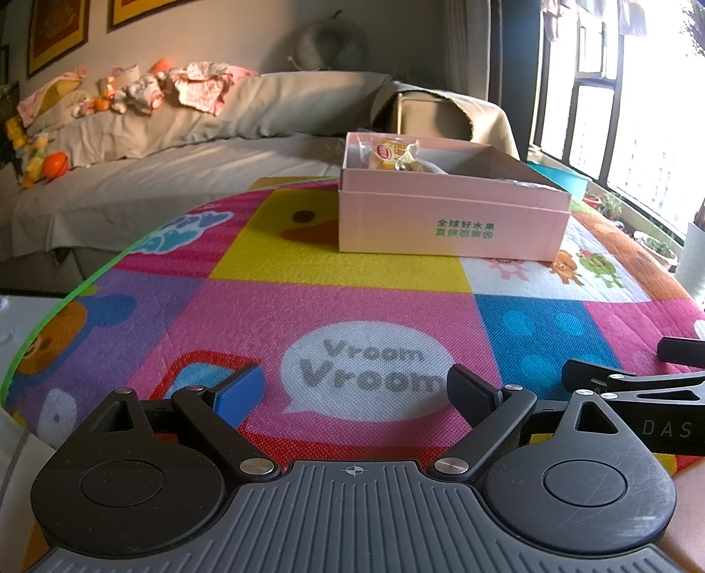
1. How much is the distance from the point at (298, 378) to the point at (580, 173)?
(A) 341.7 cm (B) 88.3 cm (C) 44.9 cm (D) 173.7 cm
(A)
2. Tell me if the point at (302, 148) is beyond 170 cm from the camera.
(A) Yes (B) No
(B)
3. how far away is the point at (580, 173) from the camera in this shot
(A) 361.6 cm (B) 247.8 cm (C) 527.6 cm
(B)
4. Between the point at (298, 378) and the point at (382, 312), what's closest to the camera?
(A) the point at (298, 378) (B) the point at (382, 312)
(A)
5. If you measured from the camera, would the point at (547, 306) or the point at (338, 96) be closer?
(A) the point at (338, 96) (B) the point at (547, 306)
(B)
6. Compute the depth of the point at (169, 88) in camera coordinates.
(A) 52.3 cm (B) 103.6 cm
(B)
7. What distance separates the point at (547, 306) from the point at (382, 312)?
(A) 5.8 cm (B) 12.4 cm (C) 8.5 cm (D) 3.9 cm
(B)
